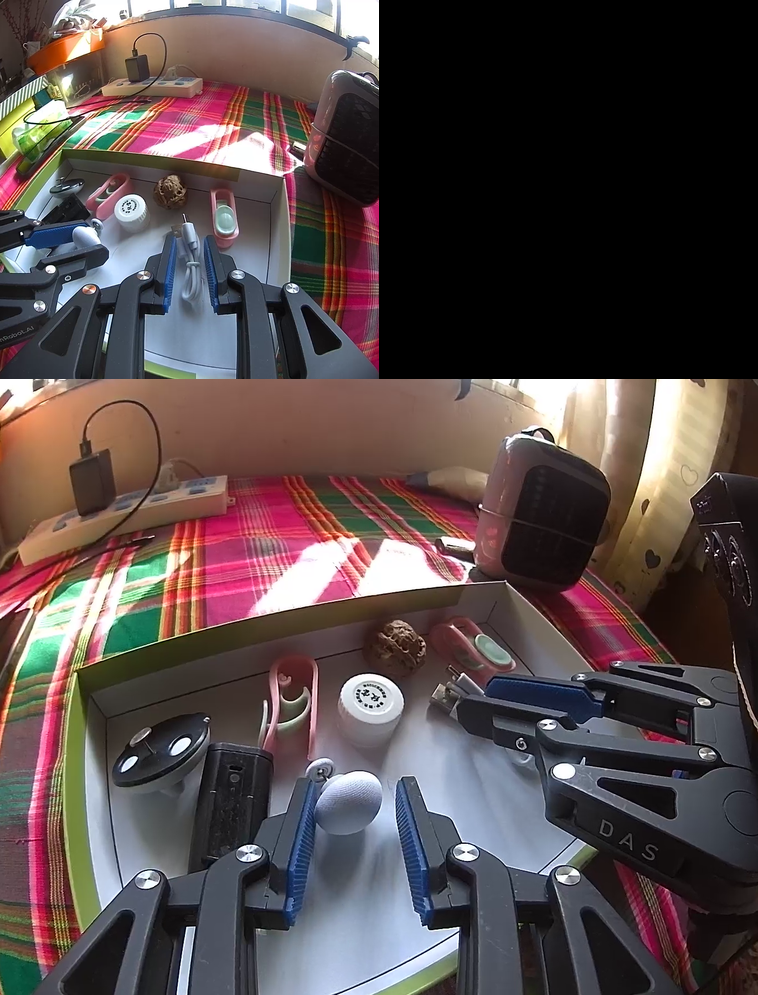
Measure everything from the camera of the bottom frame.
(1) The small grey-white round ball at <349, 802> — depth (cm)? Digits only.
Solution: 10.6
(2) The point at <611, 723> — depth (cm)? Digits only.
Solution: 15.5
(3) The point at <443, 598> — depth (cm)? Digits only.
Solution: 18.6
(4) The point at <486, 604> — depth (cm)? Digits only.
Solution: 20.8
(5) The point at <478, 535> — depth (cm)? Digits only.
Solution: 25.7
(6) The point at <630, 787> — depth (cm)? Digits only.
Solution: 7.7
